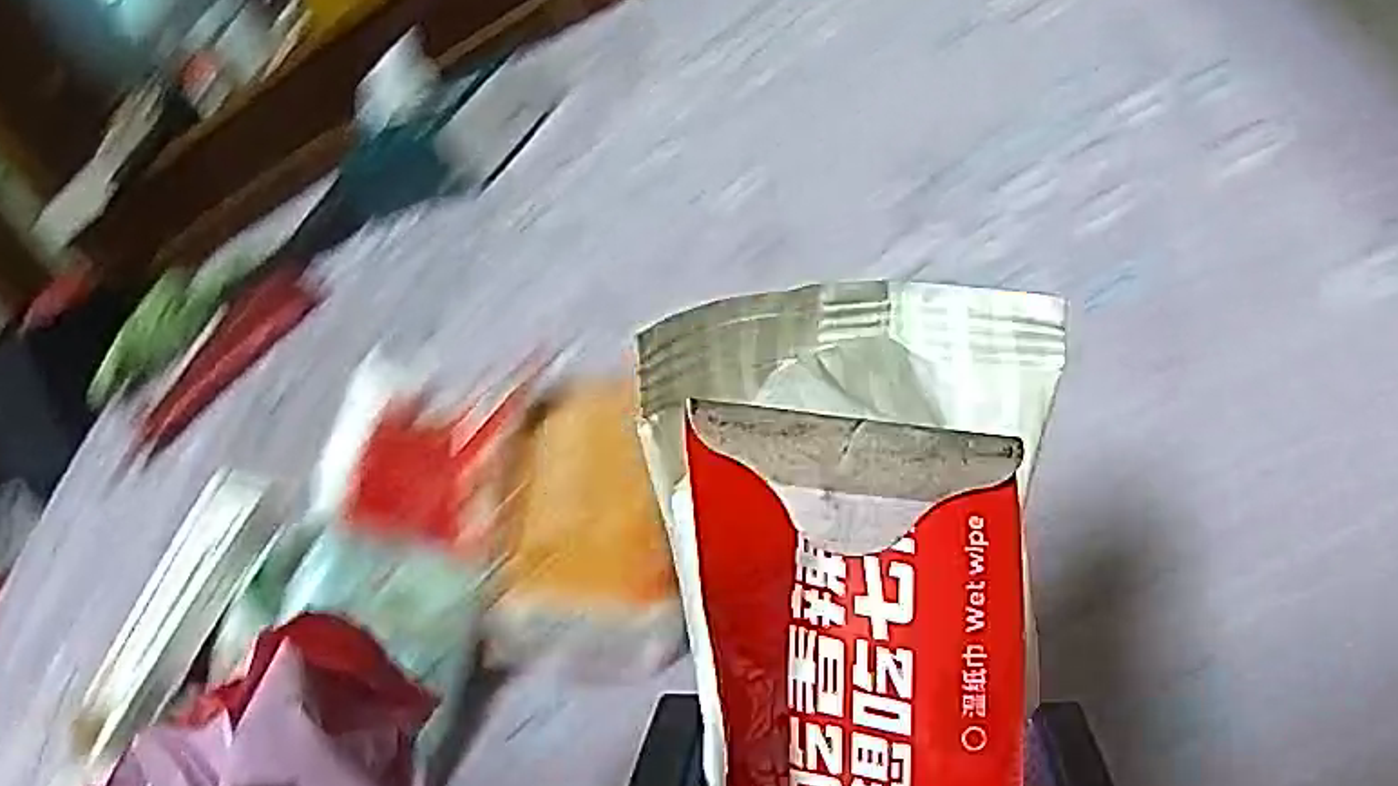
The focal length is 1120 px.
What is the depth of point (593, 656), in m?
0.281
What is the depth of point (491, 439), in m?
0.344
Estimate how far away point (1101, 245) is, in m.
0.330
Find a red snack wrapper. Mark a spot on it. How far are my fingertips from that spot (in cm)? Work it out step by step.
Where the fingertips would meet: at (869, 748), depth ≈ 12.9 cm
Red snack wrapper: at (866, 674), depth ≈ 11.3 cm
Forward = object depth - fingertip depth = 11.3 - 12.9 = -1.6 cm
Right of the fingertips ≈ 0.0 cm
Down from the fingertips ≈ -1.3 cm
Straight-line distance = √(forward² + right² + down²) = √((-1.6)² + 0.0² + (-1.3)²) = 2.1 cm
